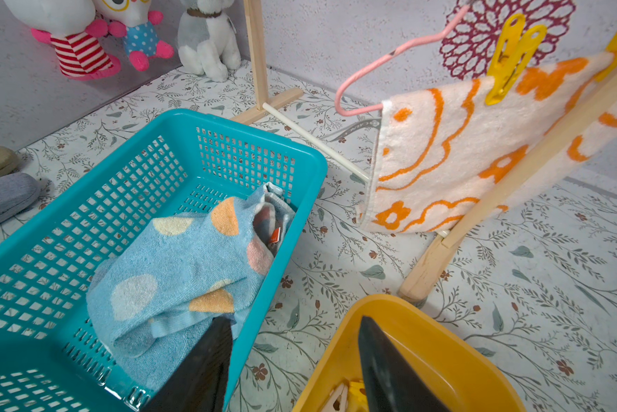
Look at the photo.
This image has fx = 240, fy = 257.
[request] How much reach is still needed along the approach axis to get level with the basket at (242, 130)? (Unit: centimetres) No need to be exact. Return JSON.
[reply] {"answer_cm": 28}
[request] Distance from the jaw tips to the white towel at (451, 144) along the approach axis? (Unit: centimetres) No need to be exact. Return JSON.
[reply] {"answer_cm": 16}
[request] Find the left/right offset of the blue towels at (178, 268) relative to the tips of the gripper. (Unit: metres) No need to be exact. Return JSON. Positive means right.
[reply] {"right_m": -0.13}
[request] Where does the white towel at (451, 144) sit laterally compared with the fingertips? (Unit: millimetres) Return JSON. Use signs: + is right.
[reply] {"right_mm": 149}
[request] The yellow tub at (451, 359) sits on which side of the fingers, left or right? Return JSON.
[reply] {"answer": "right"}
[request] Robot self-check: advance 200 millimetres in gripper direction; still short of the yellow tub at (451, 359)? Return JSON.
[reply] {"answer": false}
